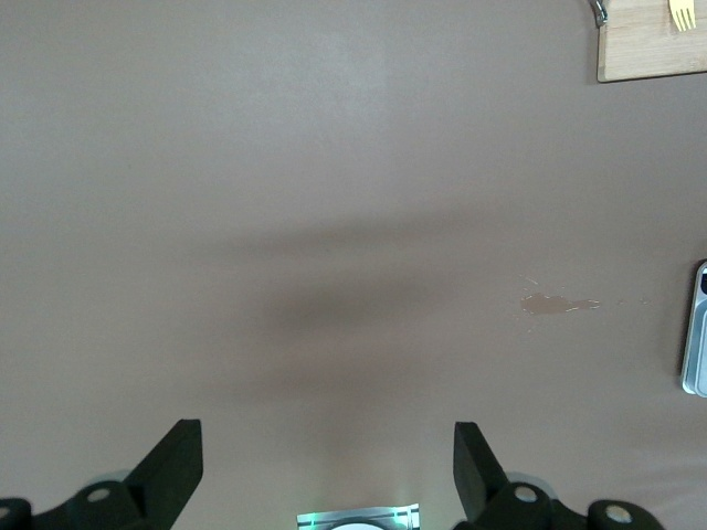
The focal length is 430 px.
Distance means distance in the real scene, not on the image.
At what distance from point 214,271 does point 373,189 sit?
0.754 ft

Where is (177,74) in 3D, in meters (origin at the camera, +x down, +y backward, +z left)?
(-0.223, -0.485, 0.205)

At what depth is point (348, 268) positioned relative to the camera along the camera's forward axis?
1.836 feet

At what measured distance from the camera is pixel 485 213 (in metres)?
0.546

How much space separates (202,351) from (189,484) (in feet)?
1.556

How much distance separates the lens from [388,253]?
1.823 ft

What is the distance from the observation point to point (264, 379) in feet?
1.971

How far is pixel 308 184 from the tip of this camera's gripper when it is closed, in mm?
402

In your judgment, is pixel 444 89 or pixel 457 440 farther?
pixel 444 89

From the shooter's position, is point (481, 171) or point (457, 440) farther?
point (481, 171)

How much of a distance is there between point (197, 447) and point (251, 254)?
419mm

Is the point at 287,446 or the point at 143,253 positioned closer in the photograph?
the point at 143,253

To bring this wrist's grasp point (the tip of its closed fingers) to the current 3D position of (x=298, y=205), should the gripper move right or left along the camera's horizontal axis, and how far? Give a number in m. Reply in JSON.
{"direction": "left", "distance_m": 0.062}

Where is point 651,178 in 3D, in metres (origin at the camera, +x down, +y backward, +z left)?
(-0.117, -0.541, -0.375)

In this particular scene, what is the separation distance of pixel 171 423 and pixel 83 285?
0.229 meters

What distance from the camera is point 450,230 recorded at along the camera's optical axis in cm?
55.0

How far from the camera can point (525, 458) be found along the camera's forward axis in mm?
657

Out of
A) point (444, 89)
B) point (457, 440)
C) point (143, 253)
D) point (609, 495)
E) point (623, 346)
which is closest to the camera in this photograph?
point (457, 440)

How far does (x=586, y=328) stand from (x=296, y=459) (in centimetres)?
46.2

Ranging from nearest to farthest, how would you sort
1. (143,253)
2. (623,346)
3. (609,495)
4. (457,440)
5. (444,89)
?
(457,440) → (444,89) → (143,253) → (623,346) → (609,495)

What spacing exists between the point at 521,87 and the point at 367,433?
0.509m

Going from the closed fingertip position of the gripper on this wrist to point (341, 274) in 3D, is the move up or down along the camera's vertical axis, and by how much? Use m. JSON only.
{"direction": "up", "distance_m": 0.056}

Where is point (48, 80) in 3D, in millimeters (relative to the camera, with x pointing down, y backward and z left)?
(-215, -482, 351)

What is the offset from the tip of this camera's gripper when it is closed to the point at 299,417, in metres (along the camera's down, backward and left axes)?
(0.153, -0.457, 0.073)

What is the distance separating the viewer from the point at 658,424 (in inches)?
25.52

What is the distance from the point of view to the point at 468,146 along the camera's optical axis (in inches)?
20.51

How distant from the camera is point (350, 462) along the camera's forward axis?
2.122ft
